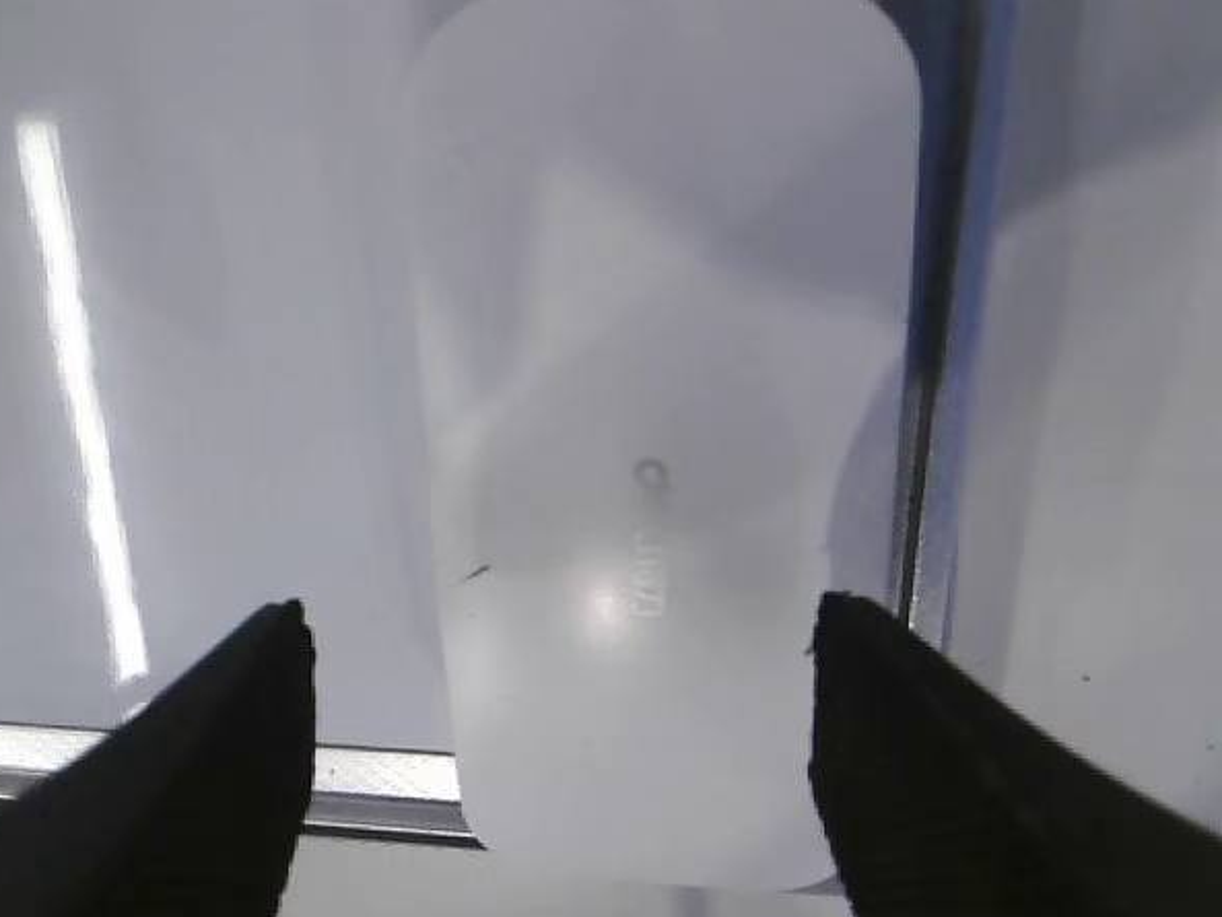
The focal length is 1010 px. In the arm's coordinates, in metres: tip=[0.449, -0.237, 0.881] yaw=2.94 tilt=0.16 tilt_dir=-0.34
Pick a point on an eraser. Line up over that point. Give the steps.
Eraser: at (656, 450)
Where the gripper would land: (579, 571)
Error right in the image ≈ 0.011 m
Error up in the image ≈ 0.018 m
Image right, in the arm's axes = (cos(yaw), sin(yaw)) = (cos(2.94), sin(2.94)) = (-0.980, 0.200)
Image up, in the arm's axes = (-sin(yaw), cos(yaw)) = (-0.200, -0.980)
Move = error right · image right + error up · image up = 0.011 · (-0.980, 0.200) + 0.018 · (-0.200, -0.980) = (-0.014, -0.015) m
Goal = tip + move = (0.449, -0.237) + (-0.014, -0.015) = (0.435, -0.252) m
Distance to move = √((-0.014)² + (-0.015)²) = 0.021 m
Lined up before the move (within 0.02 m)? 0.021 ≥ 0.02, so no
